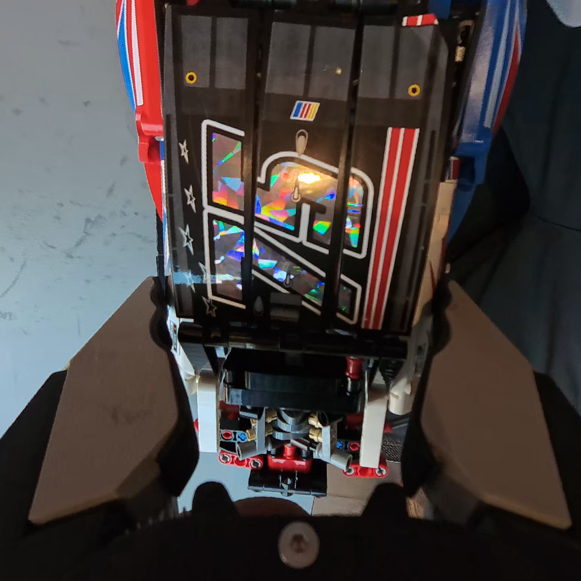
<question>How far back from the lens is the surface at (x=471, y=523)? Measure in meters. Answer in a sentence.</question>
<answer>Its depth is about 0.059 m.</answer>
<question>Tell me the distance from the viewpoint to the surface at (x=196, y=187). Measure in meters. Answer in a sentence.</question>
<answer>The surface at (x=196, y=187) sits about 0.098 m away.</answer>
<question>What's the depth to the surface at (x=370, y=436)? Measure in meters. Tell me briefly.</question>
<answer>0.134 m or so.</answer>
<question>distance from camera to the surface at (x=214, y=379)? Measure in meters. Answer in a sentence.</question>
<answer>I'd estimate 0.130 m.</answer>
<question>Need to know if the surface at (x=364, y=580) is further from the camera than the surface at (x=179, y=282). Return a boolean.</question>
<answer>false</answer>
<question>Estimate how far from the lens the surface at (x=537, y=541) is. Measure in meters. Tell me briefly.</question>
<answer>Around 0.051 m.</answer>
